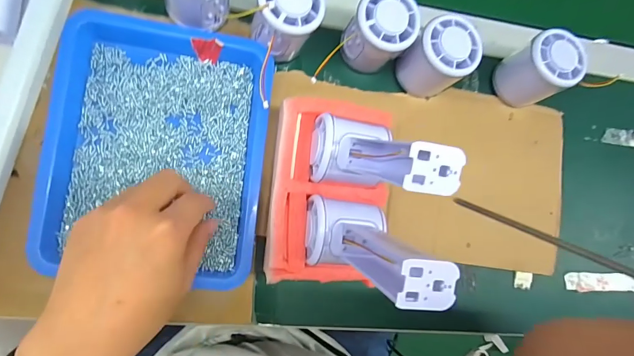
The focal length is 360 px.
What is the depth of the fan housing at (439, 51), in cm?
34.1
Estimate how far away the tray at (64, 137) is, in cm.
31.0
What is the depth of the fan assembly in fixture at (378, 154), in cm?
24.8
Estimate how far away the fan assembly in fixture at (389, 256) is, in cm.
24.1
